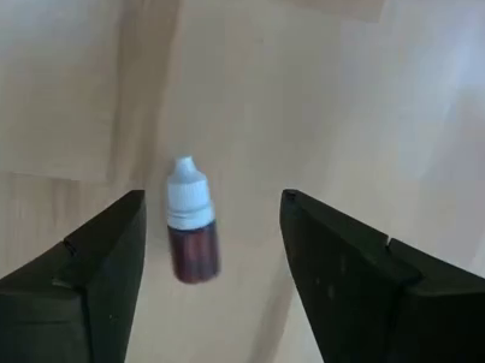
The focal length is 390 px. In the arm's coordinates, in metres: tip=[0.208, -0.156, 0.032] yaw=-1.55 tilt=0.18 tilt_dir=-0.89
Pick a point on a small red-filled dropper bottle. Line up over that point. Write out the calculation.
Small red-filled dropper bottle: pixel (190, 204)
Spot straight below the gripper: (199, 171)
Error right in the picture ≈ -0.003 m
Error up in the picture ≈ -0.011 m
Picture right, in the arm's axes = (cos(yaw), sin(yaw)) = (cos(-1.55), sin(-1.55)) = (0.021, -1.000)
Picture up, in the arm's axes = (-sin(yaw), cos(yaw)) = (1.000, 0.021)
Move = error right × picture right + error up × picture up = -0.003 × (0.021, -1.000) + (-0.011) × (1.000, 0.021) = (-0.011, 0.003) m
Target = tip + move = (0.208, -0.156) + (-0.011, 0.003) = (0.197, -0.153) m
Distance to move = √((-0.011)² + 0.003²) = 0.011 m
Lined up already (within 0.02 m)? 0.011 < 0.02, so yes
